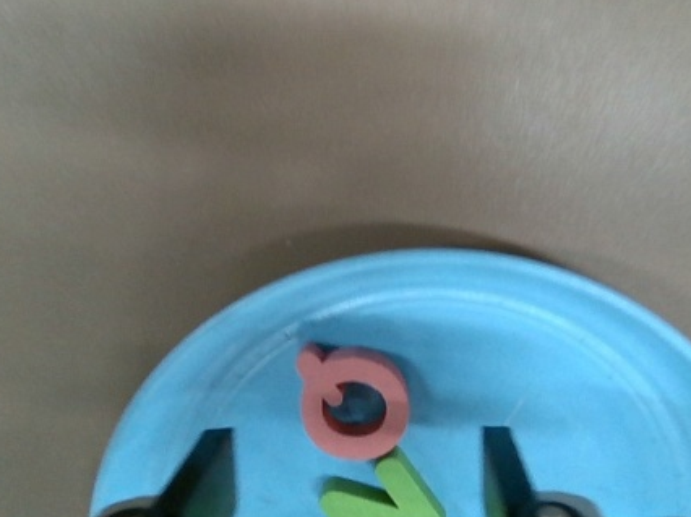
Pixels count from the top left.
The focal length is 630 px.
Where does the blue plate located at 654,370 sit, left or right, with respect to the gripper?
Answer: For the blue plate located at 654,370, it's right.
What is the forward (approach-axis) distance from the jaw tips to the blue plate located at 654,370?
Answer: 13 mm more.
